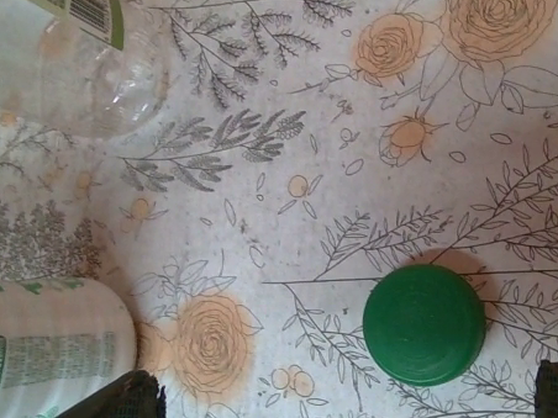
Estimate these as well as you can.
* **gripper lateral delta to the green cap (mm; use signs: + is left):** -25
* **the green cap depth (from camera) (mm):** 151
